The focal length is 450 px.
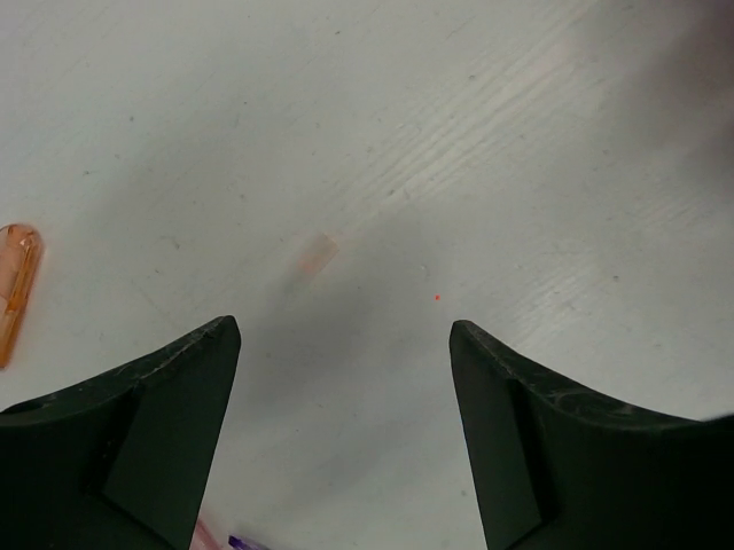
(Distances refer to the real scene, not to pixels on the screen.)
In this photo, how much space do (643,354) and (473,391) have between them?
14.0 cm

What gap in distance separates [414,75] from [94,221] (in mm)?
178

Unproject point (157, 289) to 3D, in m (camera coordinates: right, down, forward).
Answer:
(-0.105, 0.005, 0.235)

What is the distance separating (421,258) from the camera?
8.60 inches

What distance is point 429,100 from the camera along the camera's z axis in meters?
0.21

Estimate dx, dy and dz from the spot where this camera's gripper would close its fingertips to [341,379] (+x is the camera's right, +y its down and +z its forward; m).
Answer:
(-0.003, 0.035, 0.081)

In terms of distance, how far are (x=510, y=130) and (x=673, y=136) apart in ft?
0.23

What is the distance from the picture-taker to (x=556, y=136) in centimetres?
20.5

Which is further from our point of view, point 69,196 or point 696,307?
point 69,196

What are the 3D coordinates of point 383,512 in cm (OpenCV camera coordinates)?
(1.3, 12.4, 23.8)

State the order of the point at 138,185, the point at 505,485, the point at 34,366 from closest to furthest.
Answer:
the point at 505,485 → the point at 138,185 → the point at 34,366

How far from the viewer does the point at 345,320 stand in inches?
8.92

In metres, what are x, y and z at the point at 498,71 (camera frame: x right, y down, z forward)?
(0.064, -0.095, 0.204)

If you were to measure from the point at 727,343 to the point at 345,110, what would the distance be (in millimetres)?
210

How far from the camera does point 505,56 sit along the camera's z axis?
0.20 metres

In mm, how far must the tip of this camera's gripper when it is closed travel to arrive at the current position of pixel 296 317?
84

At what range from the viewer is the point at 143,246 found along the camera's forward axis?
233mm

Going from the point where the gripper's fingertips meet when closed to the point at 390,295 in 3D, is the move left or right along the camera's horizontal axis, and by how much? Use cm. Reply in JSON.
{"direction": "right", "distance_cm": 2.1}

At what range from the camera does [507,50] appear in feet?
0.66

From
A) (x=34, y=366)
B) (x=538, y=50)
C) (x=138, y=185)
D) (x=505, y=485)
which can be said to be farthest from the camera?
(x=34, y=366)

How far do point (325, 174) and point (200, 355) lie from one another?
125 mm

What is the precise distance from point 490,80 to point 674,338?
0.489ft

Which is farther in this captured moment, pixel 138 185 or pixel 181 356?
pixel 138 185

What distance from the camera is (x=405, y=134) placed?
212mm

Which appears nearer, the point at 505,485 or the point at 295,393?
the point at 505,485

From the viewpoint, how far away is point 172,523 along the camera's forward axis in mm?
102

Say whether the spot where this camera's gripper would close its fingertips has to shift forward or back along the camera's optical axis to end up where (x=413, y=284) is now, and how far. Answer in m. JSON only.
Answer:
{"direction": "forward", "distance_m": 0.071}
